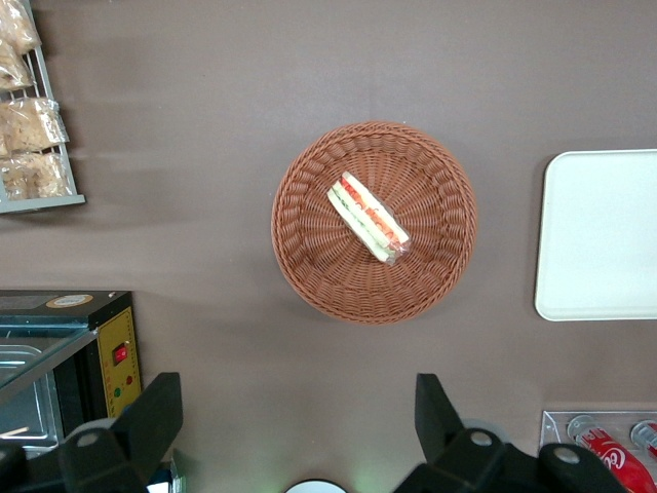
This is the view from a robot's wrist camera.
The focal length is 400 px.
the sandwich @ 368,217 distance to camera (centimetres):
52.4
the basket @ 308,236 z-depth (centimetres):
62.1
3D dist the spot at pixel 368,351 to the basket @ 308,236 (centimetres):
22.1
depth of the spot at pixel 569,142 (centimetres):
58.9
